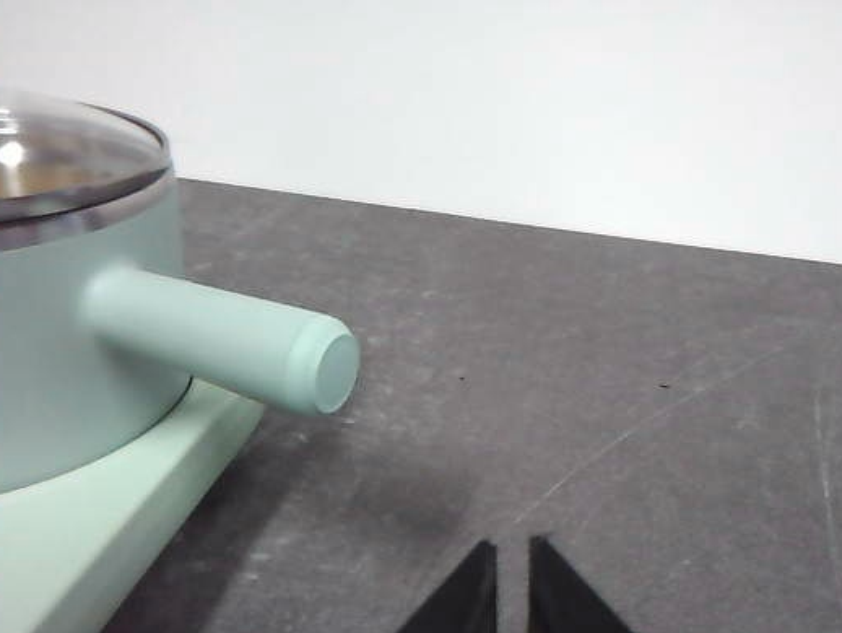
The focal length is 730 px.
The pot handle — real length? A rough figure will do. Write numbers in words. nine centimetres
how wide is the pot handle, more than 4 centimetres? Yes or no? no
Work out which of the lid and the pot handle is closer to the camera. the pot handle
